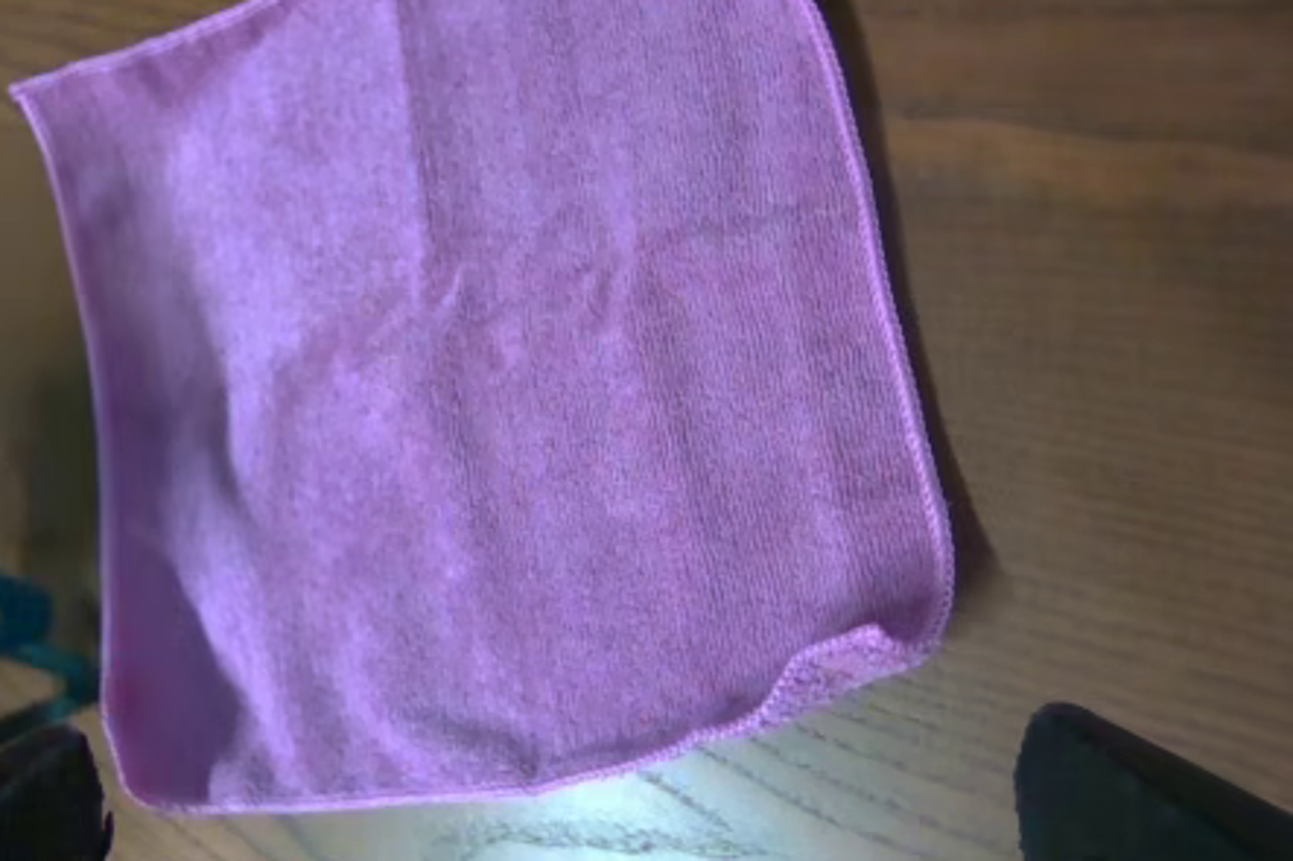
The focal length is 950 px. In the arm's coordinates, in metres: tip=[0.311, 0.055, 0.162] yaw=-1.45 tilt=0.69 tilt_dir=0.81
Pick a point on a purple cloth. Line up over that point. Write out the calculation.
Purple cloth: at (529, 518)
Going straight down, the gripper lands at: (841, 633)
Error right in the picture ≈ -0.097 m
Error up in the picture ≈ 0.030 m
Picture right, in the arm's axes = (cos(yaw), sin(yaw)) = (cos(-1.45), sin(-1.45)) = (0.121, -0.993)
Picture up, in the arm's axes = (-sin(yaw), cos(yaw)) = (0.993, 0.121)
Move = error right × picture right + error up × picture up = -0.097 × (0.121, -0.993) + 0.030 × (0.993, 0.121) = (0.018, 0.100) m
Target = tip + move = (0.311, 0.055) + (0.018, 0.100) = (0.329, 0.155) m
Length of the move = √(0.018² + 0.100²) = 0.102 m
Lined up before the move (within 0.02 m)? 0.102 ≥ 0.02, so no
